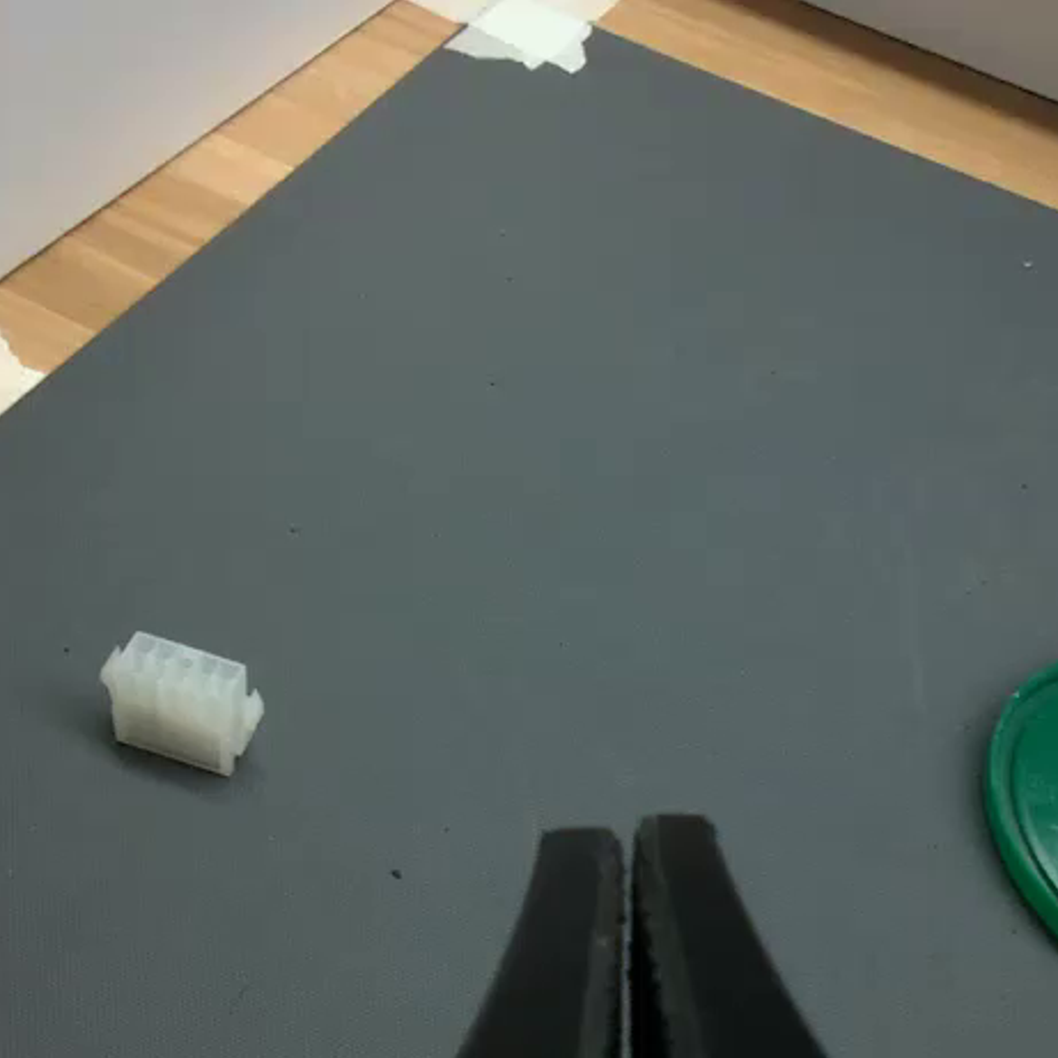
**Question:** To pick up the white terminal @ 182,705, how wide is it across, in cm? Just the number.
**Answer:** 3.1

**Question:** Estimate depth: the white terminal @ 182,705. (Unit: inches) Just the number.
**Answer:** 10.4

